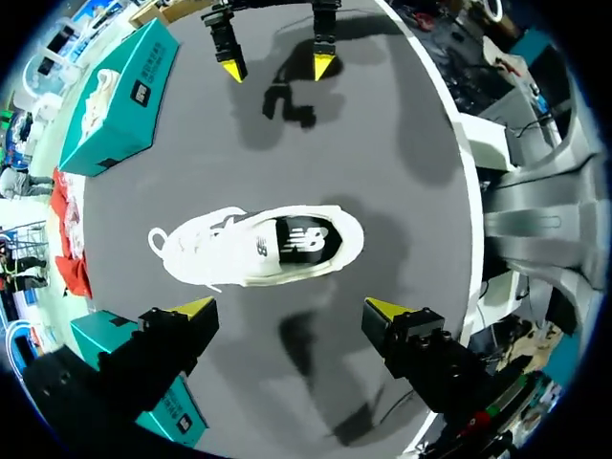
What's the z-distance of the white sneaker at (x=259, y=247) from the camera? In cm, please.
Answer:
20.4 centimetres from the camera.
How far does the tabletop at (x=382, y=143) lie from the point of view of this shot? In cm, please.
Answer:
Estimated at 28.6 centimetres.
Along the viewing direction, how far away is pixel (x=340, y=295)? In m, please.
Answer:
Estimated at 0.293 metres.
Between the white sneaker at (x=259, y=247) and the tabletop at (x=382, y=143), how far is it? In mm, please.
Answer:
My estimate is 248 millimetres.
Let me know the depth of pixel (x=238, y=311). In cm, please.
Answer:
30.5 centimetres or so.
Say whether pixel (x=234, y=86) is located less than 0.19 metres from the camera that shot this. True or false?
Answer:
False.
